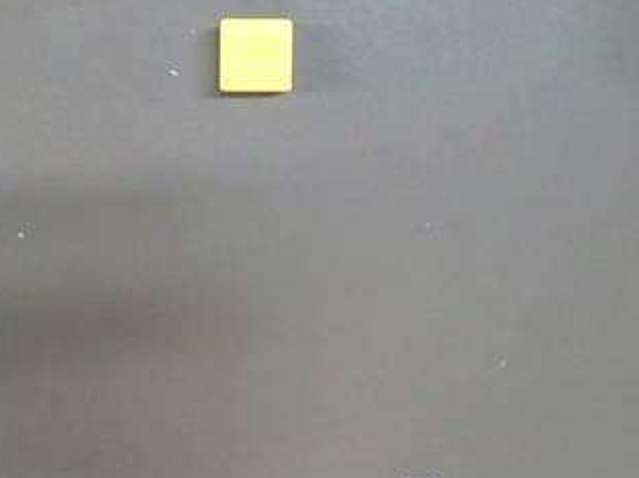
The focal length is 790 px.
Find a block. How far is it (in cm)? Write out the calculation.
Location: (256, 56)
Opposite edges: (255, 17), (255, 94)
Apparent size = 94 - 17 = 77 px
True size ≈ 5.2 cm
Depth = focal length * true size / apparent size = 790 * 5.2 / 77 = 53.4 cm
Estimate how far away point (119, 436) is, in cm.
64.1
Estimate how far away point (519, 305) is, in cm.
61.3
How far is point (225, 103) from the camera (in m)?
0.594
